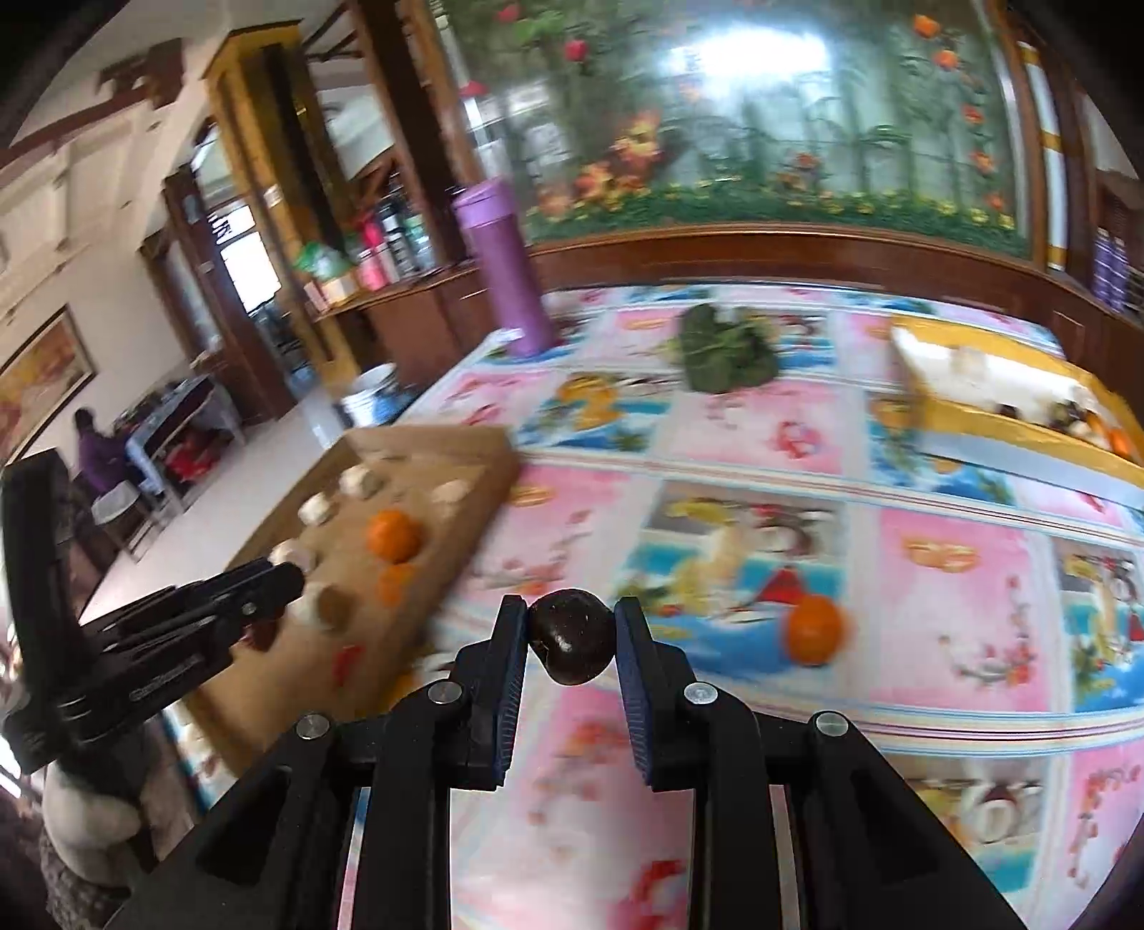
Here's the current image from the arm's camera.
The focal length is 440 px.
Give an estimate of the distance between the loose orange @ (814, 628) and the cardboard tray @ (430, 458).

12.9 inches

Could you tell me the width of the dark round fruit?

0.9 inches

From this vantage point, how far off is the dark round fruit?

4.3 inches

Please report the distance between the lens and the cardboard tray.

14.9 inches

